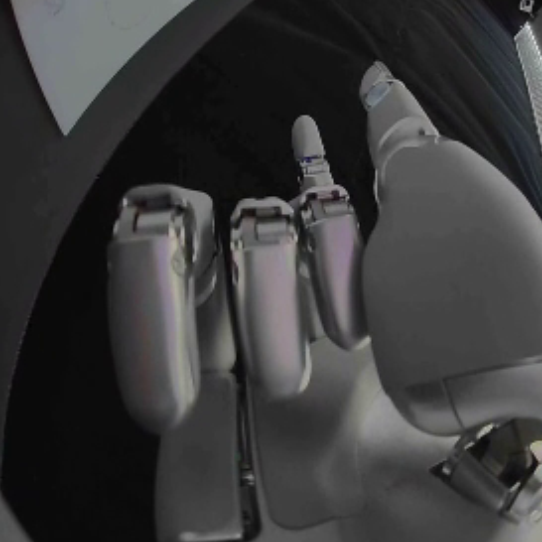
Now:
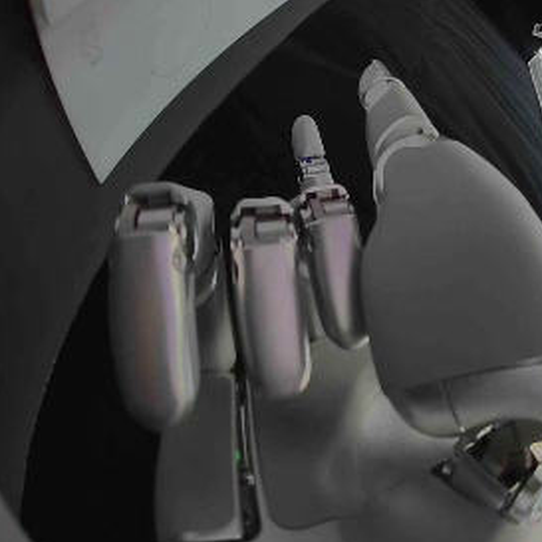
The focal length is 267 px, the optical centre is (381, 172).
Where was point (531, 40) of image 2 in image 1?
[517, 14]
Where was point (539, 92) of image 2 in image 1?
[524, 67]
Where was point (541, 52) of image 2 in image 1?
[526, 27]
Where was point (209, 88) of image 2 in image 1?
[175, 44]
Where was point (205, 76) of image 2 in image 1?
[171, 31]
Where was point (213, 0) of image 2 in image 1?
out of view
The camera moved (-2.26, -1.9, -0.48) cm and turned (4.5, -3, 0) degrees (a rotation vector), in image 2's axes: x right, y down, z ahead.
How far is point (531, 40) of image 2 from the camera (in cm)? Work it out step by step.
In image 1: (517, 14)
Lens distortion: too large to triangulate
Estimated depth: about 262.1 cm
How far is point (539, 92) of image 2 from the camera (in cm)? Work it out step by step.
In image 1: (524, 67)
Lens distortion: too large to triangulate
Estimated depth: about 225.3 cm
